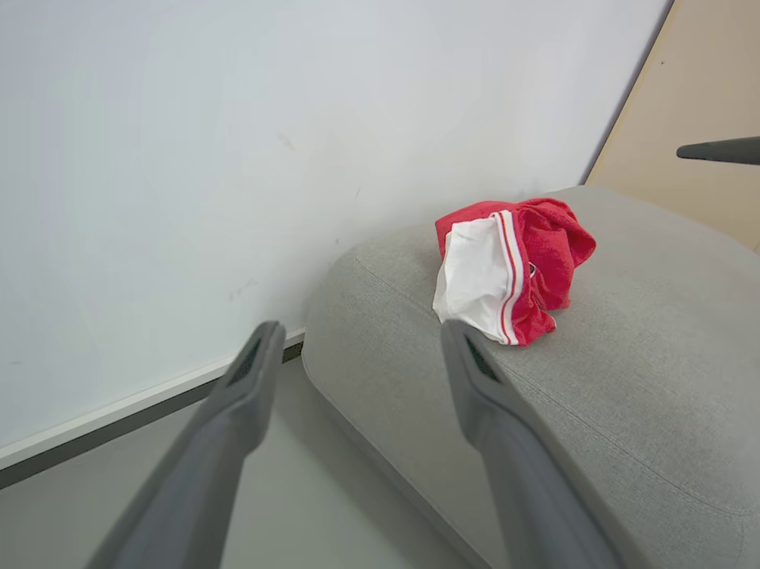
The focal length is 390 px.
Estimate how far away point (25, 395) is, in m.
0.453
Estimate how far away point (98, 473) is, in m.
0.530
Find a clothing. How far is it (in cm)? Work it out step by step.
Pixel: (516, 246)
Edge pixels: (512, 344), (516, 203)
Span in the image = √((516 − 512)² + (344 − 203)²) = 141 px
True span ≈ 15.4 cm
Depth = focal length × true span ÷ span in the image = 390 × 15.4 ÷ 141 = 42.6 cm
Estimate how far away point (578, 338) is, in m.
0.416
